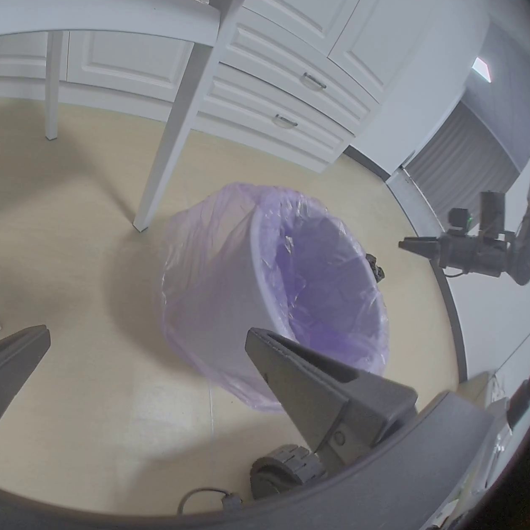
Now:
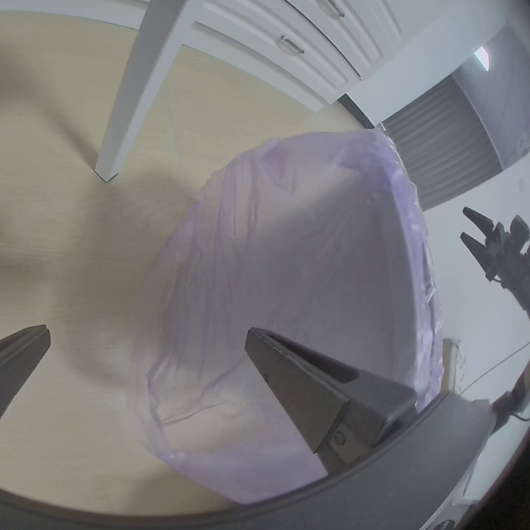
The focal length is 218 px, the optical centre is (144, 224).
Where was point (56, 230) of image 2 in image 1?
[107, 258]
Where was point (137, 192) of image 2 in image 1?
[160, 240]
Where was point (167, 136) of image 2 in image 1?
[183, 203]
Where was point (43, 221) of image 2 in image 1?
[99, 252]
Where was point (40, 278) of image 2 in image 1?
[95, 285]
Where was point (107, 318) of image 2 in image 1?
[135, 316]
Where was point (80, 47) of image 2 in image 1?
[123, 139]
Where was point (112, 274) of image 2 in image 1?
[141, 288]
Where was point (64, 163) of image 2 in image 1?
[114, 219]
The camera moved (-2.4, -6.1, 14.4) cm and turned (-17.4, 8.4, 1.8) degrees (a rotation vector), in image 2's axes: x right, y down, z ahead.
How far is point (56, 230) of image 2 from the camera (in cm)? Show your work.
Same point in image 1: (107, 258)
Lens distortion: small
With the camera's turn undone = (107, 258) rotated by (17.4, -8.4, -1.8) degrees = (73, 193)
Disparity in y = 193 - 230 = -37 px
Pixels from centre = 193 - 224 = -31 px
Depth = (focal length × move down - pixels from centre × move ahead) / disparity = (218 × (-6.1) - (-31) × 14.4) / (-37) = (-1329.8 - (-446.4)) / (-37) = -883.4 / (-37) = 23.9 cm
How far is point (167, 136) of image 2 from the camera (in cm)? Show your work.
Same point in image 1: (183, 203)
Lens distortion: small
With the camera's turn undone = (183, 203) rotated by (17.4, -8.4, -1.8) degrees = (150, 132)
Disparity in x = 150 - 167 = -17 px
Pixels from centre = 150 - 144 = 6 px
Depth = (focal length × move right - pixels from centre × move ahead) / disparity = (218 × (-2.4) - 6 × 14.4) / (-17) = (-523.2 - 86.4) / (-17) = -609.6 / (-17) = 35.9 cm
